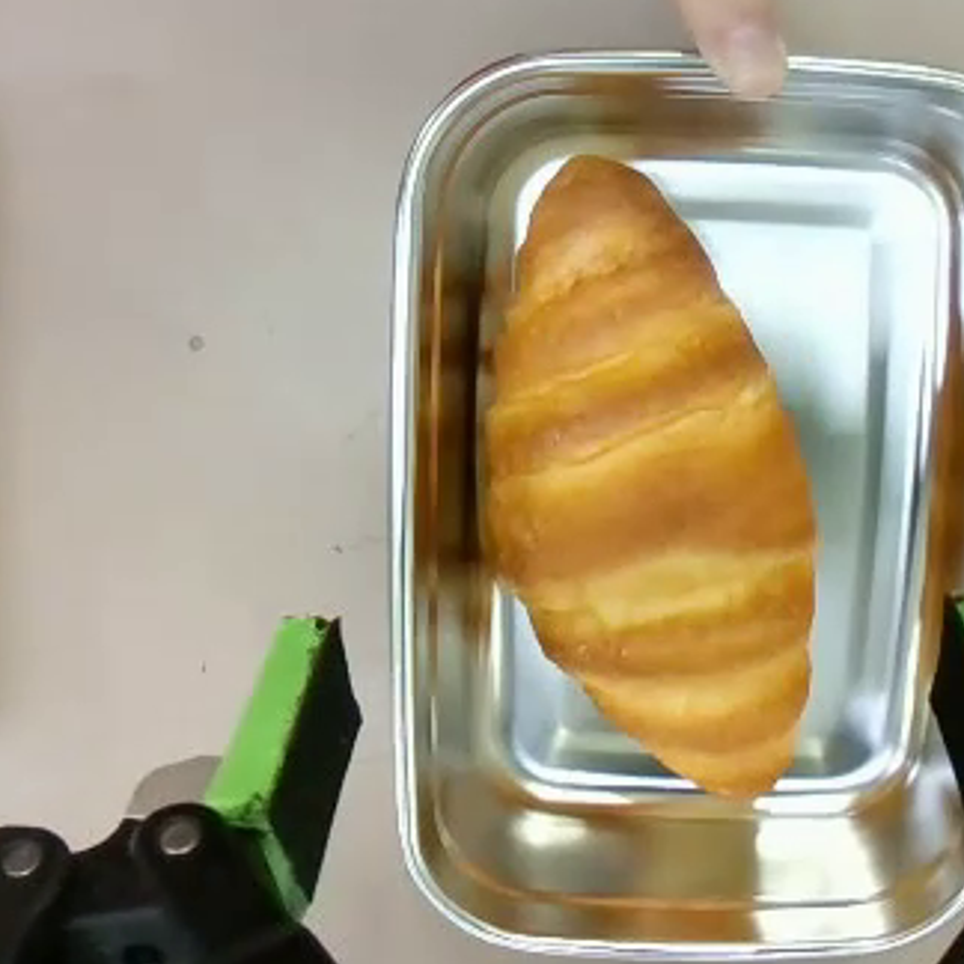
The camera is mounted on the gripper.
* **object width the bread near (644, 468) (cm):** 6.6
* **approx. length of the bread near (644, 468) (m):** 0.121
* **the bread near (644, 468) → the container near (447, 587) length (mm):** 52
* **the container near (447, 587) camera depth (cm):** 22.1
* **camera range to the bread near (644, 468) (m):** 0.205
